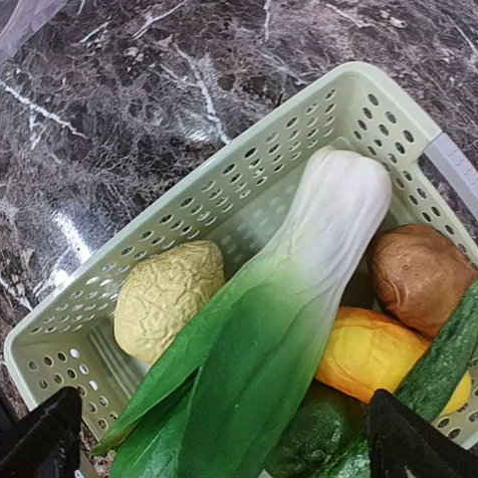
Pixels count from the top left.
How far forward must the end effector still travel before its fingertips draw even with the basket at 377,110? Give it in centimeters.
13 cm
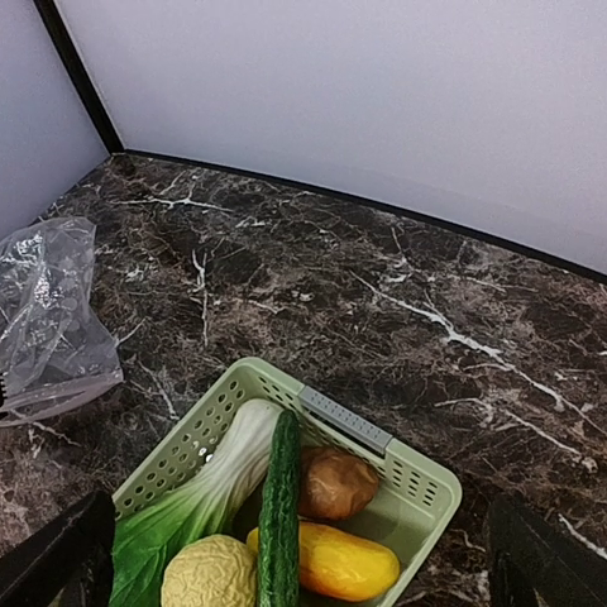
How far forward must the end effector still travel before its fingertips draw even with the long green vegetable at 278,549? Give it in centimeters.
10 cm
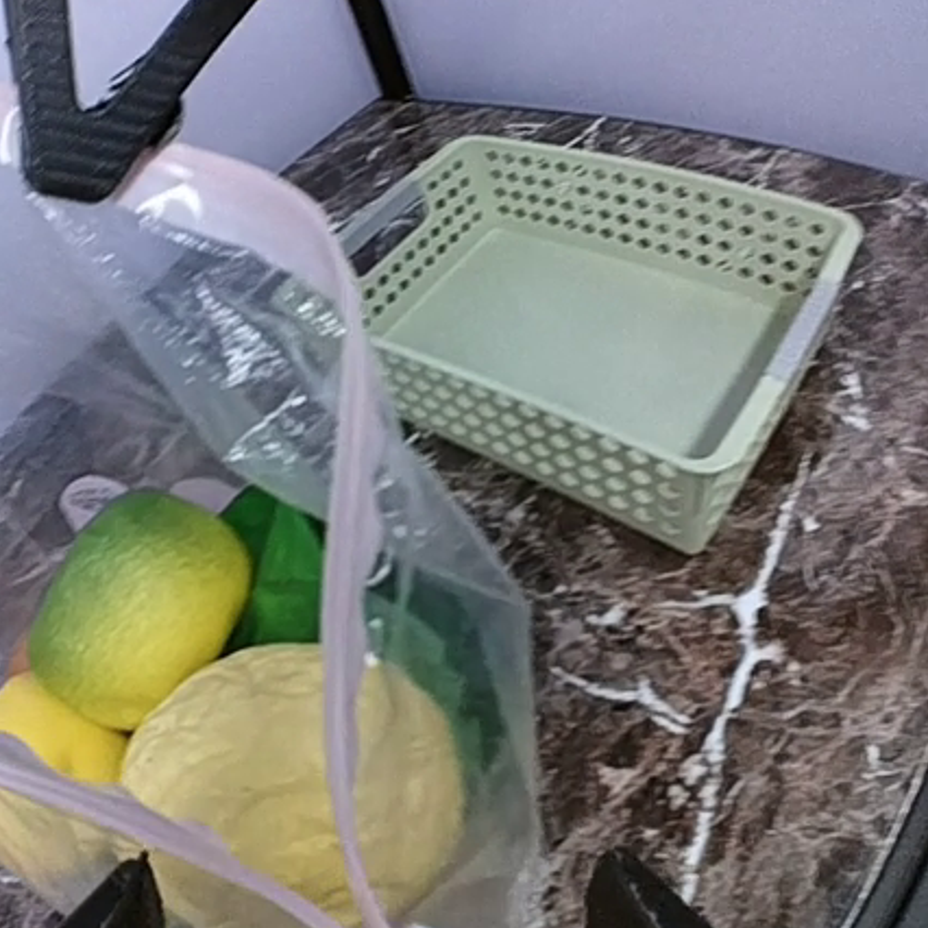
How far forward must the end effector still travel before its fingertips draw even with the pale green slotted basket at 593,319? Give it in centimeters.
40 cm
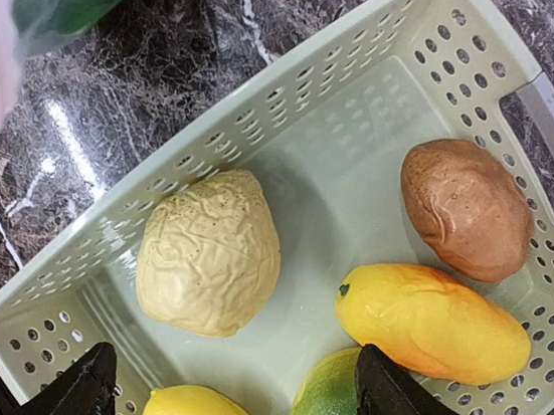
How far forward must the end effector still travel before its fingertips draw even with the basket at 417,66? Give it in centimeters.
13 cm
